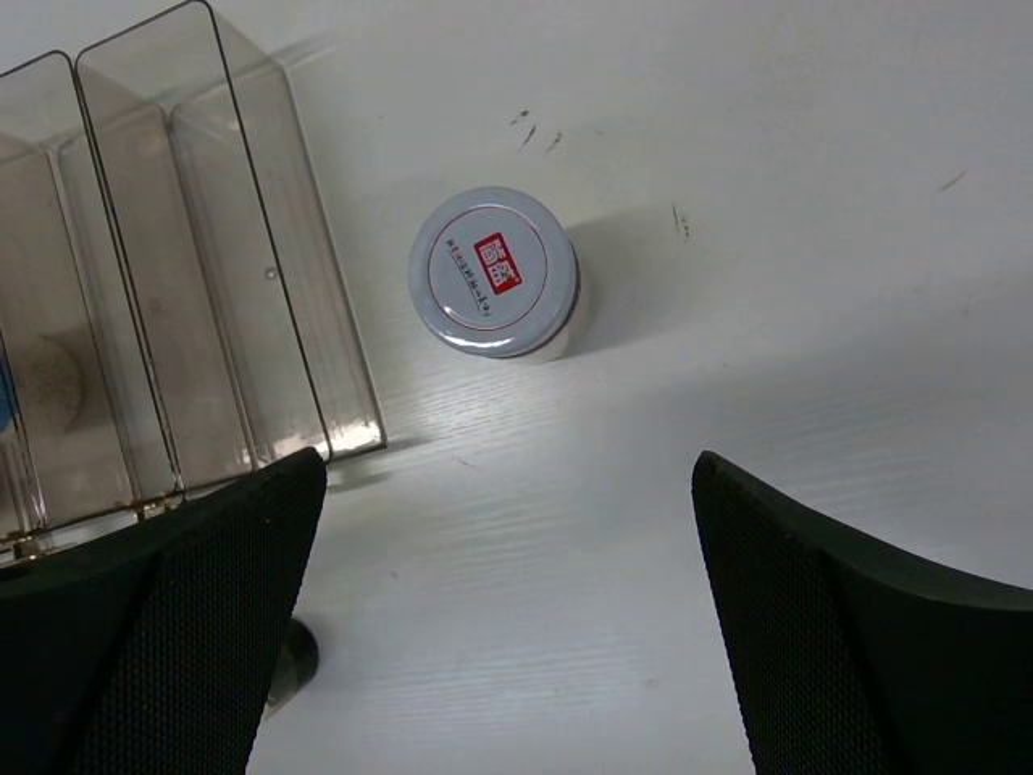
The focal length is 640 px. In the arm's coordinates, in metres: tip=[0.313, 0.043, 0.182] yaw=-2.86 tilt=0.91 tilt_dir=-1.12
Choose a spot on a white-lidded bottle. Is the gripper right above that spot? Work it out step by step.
White-lidded bottle: at (496, 283)
Spot straight below the gripper: (594, 428)
Offset right in the picture ~ -0.023 m
Offset up in the picture ~ 0.056 m
Picture right, in the arm's axes = (cos(yaw), sin(yaw)) = (cos(-2.86), sin(-2.86)) = (-0.961, -0.278)
Picture up, in the arm's axes = (-sin(yaw), cos(yaw)) = (0.278, -0.961)
Move = offset right * picture right + offset up * picture up = -0.023 * (-0.961, -0.278) + 0.056 * (0.278, -0.961) = (0.038, -0.047) m
Goal = tip + move = (0.313, 0.043) + (0.038, -0.047) = (0.351, -0.004) m
Distance to move = sqrt(0.038**2 + (-0.047)**2) = 0.060 m
Lined up (within 0.02 m)? 0.060 >= 0.02, so no
